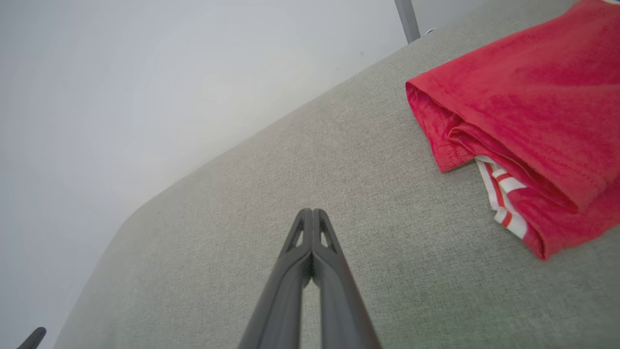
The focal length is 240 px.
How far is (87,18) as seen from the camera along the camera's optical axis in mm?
499

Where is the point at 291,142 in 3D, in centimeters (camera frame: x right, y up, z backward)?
(-2.5, 7.2, -34.5)

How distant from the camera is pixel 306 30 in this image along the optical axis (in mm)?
531

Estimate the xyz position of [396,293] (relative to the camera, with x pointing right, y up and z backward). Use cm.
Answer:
(5.9, -6.9, -16.1)

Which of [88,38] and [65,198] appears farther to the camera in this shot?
[65,198]

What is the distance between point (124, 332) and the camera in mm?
309

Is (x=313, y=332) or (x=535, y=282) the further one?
(x=313, y=332)

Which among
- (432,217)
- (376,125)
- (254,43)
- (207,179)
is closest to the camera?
(432,217)

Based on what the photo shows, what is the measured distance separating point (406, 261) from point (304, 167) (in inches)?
6.36

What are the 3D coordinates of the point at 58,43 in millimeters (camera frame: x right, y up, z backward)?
(-571, 339, -509)

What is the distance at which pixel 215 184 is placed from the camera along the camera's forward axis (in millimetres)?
403

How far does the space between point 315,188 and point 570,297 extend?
0.655 feet

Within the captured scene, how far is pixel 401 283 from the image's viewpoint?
163 millimetres

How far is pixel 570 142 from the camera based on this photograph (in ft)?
0.406

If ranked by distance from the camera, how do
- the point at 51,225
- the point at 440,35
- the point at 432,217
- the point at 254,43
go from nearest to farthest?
1. the point at 432,217
2. the point at 440,35
3. the point at 254,43
4. the point at 51,225

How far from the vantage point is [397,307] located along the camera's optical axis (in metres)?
0.157

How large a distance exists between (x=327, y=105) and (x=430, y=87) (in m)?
0.189

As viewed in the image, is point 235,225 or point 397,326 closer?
point 397,326

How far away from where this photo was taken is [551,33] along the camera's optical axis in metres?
0.157

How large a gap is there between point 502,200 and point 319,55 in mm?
540

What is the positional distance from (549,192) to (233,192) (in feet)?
1.084

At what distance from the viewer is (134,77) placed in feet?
1.980

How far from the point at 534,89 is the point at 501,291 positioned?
125 millimetres
